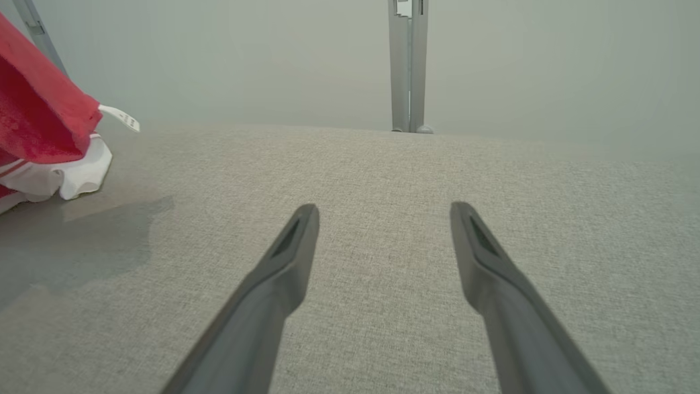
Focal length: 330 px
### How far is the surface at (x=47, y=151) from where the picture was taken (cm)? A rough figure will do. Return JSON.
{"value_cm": 21}

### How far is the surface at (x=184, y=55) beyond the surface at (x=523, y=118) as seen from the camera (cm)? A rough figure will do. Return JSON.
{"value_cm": 15}

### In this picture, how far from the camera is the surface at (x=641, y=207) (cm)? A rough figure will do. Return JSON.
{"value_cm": 26}

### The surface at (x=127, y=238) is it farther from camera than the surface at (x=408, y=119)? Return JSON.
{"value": false}

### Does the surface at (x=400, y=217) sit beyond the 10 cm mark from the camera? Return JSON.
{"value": true}

